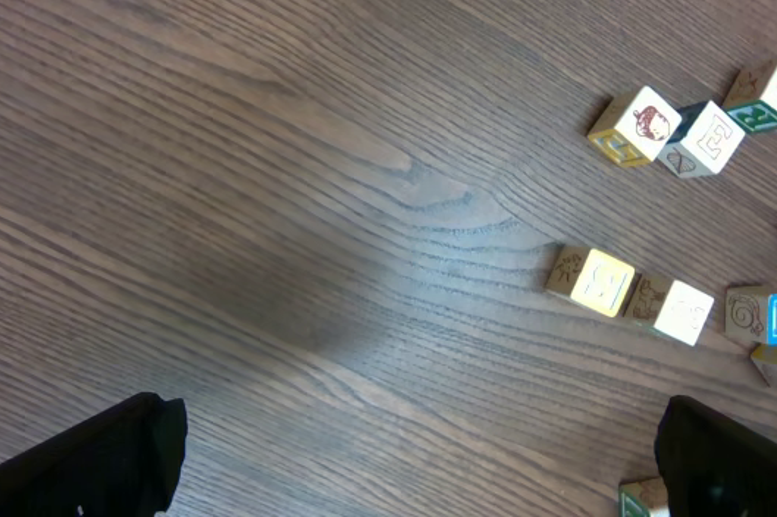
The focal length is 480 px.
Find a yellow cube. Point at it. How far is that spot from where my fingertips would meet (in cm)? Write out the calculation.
Where the fingertips would meet: pixel (398, 422), depth ≈ 9.5 cm
Yellow cube: pixel (592, 279), depth ≈ 26.1 cm
Forward = object depth - fingertip depth = 26.1 - 9.5 = 16.6 cm
Right of the fingertips ≈ 10.5 cm
Down from the fingertips ≈ -2.0 cm
Total distance = sqrt(forward^2 + right^2 + down^2) = sqrt(16.6^2 + 10.5^2 + (-2.0)^2) = 19.7 cm
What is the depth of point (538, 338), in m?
0.292
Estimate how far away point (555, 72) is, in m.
0.282
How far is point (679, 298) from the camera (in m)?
0.272
